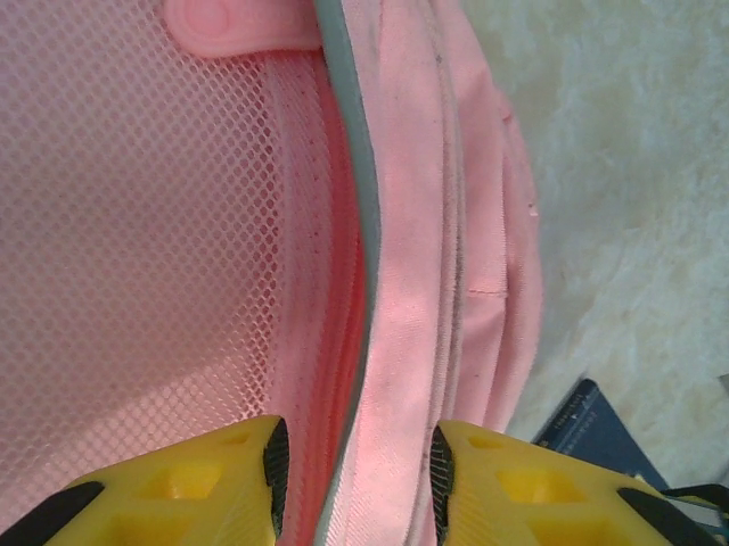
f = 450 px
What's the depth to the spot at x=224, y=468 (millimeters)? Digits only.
72

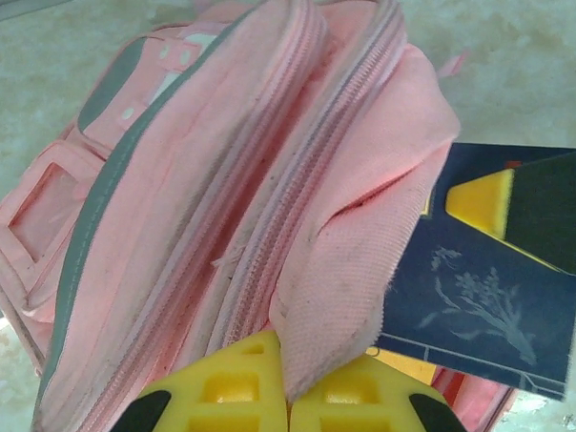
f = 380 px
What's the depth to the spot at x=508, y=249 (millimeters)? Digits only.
199

